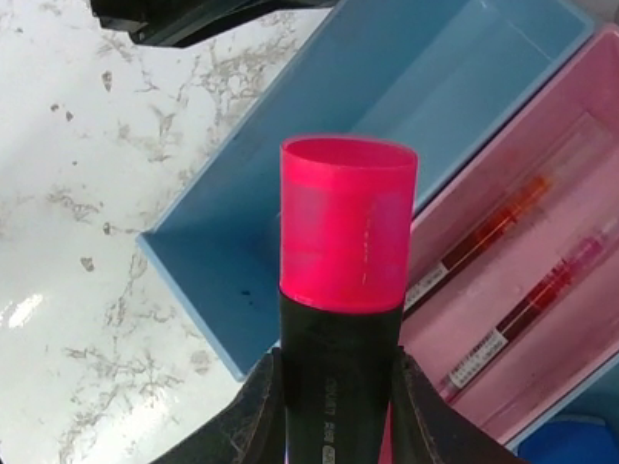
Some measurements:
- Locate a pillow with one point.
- I'd need a view that shows the pillow, and this one doesn't.
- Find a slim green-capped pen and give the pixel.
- I can't find the slim green-capped pen in this picture.
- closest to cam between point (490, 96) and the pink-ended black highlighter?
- the pink-ended black highlighter
